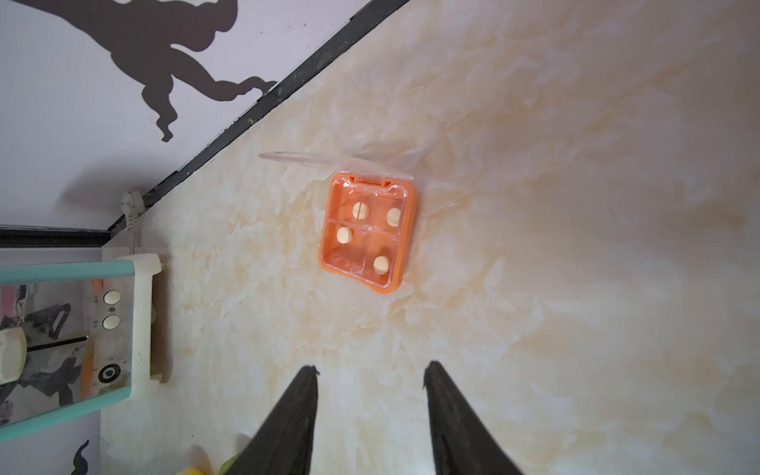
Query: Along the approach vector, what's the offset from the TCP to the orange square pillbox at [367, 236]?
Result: Estimated 3.9 in.
